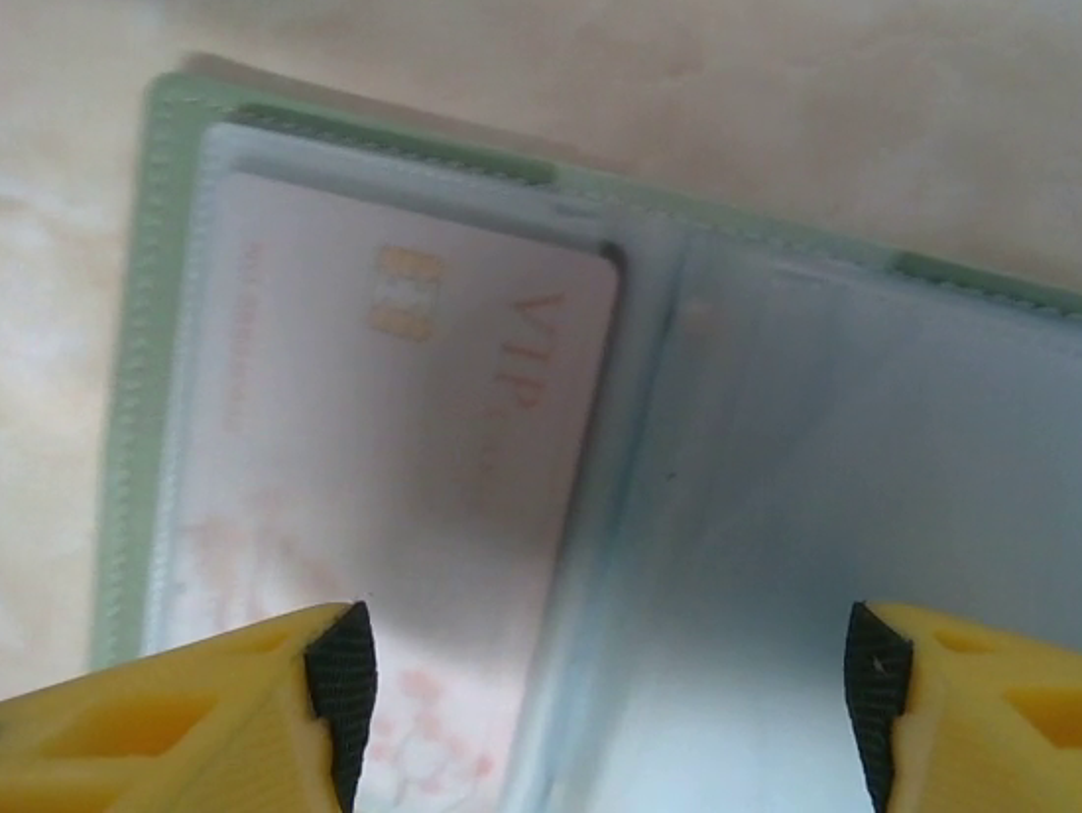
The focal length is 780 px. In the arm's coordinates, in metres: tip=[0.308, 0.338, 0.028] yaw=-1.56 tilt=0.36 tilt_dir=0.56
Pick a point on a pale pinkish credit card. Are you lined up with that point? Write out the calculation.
Pale pinkish credit card: at (384, 394)
Going straight down, the gripper lands at: (625, 603)
Offset right in the picture: about -0.033 m
Offset up in the picture: about 0.027 m
Picture right, in the arm's axes = (cos(yaw), sin(yaw)) = (cos(-1.56), sin(-1.56)) = (0.011, -1.000)
Picture up, in the arm's axes = (-sin(yaw), cos(yaw)) = (1.000, 0.011)
Move = offset right * picture right + offset up * picture up = -0.033 * (0.011, -1.000) + 0.027 * (1.000, 0.011) = (0.027, 0.033) m
Target = tip + move = (0.308, 0.338) + (0.027, 0.033) = (0.335, 0.371) m
Length of the move = sqrt(0.027^2 + 0.033^2) = 0.043 m
Lined up (within 0.02 m)? 0.043 >= 0.02, so no
